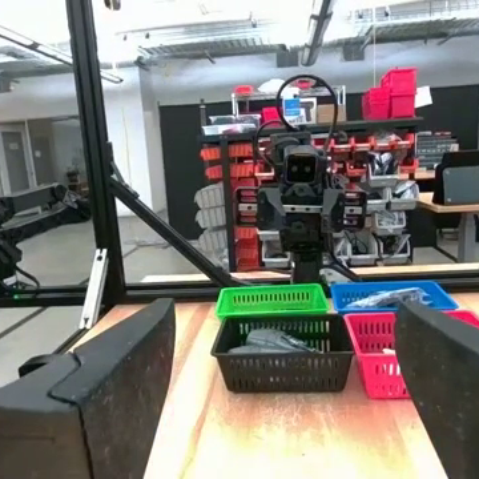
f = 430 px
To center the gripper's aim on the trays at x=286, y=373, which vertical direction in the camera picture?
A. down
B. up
A
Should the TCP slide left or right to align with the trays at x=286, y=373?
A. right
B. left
A
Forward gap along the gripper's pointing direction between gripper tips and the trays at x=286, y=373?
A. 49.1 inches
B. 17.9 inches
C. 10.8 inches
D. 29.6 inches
C
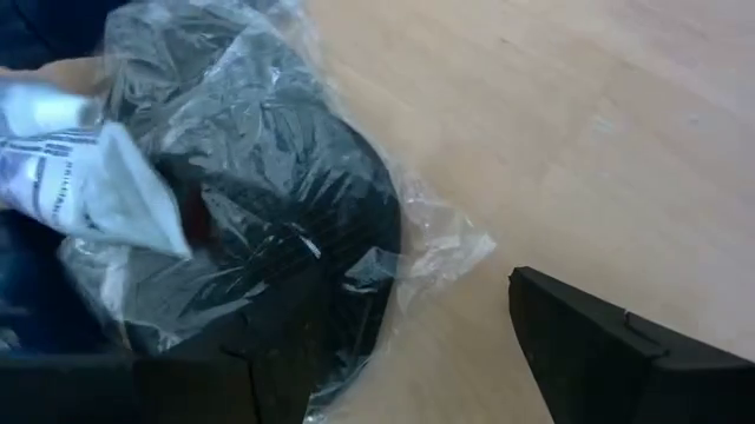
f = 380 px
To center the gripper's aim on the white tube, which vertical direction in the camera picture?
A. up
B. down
A
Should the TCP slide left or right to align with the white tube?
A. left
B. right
A
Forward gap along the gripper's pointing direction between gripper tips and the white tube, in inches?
0.5 inches
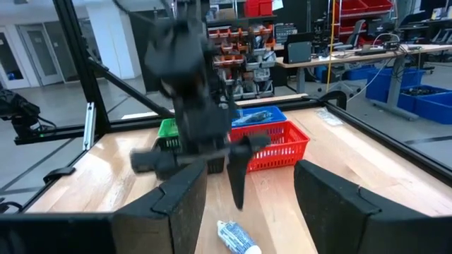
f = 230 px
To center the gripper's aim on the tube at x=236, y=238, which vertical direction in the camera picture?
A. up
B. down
B
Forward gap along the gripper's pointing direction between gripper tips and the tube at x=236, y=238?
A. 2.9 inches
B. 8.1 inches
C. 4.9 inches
C
